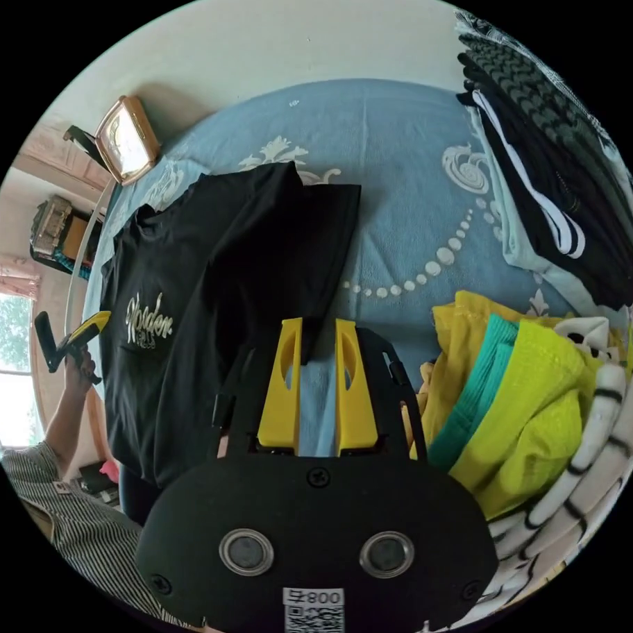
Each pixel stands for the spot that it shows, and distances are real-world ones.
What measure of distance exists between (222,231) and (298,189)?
0.452 feet

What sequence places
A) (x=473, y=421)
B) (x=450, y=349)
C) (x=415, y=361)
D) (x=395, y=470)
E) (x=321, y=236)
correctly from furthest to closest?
(x=321, y=236)
(x=415, y=361)
(x=450, y=349)
(x=473, y=421)
(x=395, y=470)

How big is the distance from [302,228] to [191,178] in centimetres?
39.2

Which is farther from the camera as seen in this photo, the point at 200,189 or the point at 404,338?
the point at 200,189

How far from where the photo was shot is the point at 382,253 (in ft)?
0.72

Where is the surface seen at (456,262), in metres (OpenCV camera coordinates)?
(0.166, -0.067, 0.193)

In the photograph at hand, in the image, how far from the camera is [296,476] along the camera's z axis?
1.68 inches

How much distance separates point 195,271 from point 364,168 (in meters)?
0.32

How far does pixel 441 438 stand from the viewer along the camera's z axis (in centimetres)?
10.5

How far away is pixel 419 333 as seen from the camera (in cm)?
19.6

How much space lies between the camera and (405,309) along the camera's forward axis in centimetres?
20.4

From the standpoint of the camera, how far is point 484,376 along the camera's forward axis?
9.8 cm

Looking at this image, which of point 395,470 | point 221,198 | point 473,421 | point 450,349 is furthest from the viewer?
point 221,198

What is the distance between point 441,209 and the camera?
0.20 m

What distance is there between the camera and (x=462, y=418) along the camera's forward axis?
0.327ft

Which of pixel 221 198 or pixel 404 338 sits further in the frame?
pixel 221 198

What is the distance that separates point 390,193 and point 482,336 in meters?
0.21

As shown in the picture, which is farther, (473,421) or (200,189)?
(200,189)

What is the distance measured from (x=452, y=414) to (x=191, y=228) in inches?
18.06

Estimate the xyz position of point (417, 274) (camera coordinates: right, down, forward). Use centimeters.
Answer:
(11.6, -5.0, 20.5)

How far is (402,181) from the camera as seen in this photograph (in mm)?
222

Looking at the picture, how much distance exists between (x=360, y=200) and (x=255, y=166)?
0.23 metres

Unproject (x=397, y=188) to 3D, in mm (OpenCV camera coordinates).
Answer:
(110, -178, 223)
